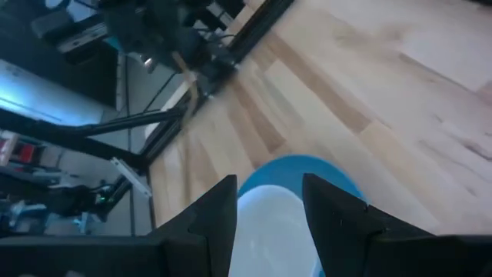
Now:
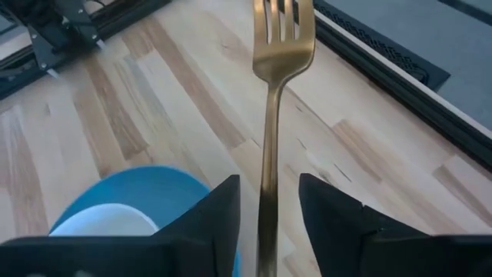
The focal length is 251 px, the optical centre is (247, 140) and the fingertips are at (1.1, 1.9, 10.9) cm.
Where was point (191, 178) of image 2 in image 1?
[322, 162]
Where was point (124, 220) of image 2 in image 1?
[277, 196]
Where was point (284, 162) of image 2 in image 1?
[415, 139]
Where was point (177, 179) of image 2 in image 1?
[310, 164]
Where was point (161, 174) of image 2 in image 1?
[297, 161]
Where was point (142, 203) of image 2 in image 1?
[287, 185]
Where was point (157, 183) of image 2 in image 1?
[296, 168]
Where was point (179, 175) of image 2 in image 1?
[312, 160]
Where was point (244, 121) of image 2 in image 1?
[366, 104]
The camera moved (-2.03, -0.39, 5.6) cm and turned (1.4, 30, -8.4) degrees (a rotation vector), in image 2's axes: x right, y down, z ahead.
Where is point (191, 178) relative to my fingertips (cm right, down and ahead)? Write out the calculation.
Match in image 1: (322, 162)
Lens distortion: small
Without the rotation = (322, 162) rotated by (-1.4, -30, 8.4) degrees = (183, 169)
Shift in y = 169 − 178 = -9 px, too small to triangulate
Depth ≈ 30.3 cm
Right of the camera = (x − centre x) × depth / focal length = (191 − 247) × 30.3 / 251 = -6.8 cm
Down from the camera = (y − centre y) × depth / focal length = (178 − 140) × 30.3 / 251 = 4.6 cm
Offset = (right, down, depth) − fingertips = (-6.8, 4.6, 30.3) − (1.1, 1.9, 10.9) = (-7.9, 2.7, 19.4) cm
Would closing now pinch that exact spot? no
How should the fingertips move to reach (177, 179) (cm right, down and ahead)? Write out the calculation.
Match in image 1: (310, 164)
Lens distortion: small
Without the rotation = (310, 164) rotated by (-1.4, -30, 8.4) degrees = (171, 170)
Shift in y = 170 − 179 = -9 px, too small to triangulate
Depth ≈ 31.3 cm
Right of the camera = (x − centre x) × depth / focal length = (177 − 247) × 31.3 / 251 = -8.7 cm
Down from the camera = (y − centre y) × depth / focal length = (179 − 140) × 31.3 / 251 = 4.9 cm
Offset = (right, down, depth) − fingertips = (-8.7, 4.9, 31.3) − (1.1, 1.9, 10.9) = (-9.8, 3.0, 20.4) cm
Would closing now pinch that exact spot? no
